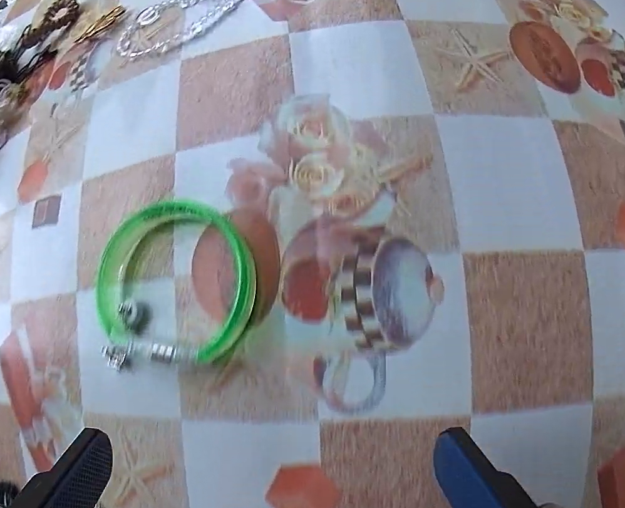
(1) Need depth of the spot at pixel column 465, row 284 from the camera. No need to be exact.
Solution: 150 mm
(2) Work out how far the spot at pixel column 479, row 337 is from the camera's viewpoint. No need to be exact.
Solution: 144 mm
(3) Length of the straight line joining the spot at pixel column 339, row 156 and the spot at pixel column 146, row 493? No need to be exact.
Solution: 188 mm
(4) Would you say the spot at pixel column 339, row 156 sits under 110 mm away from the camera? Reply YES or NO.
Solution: NO
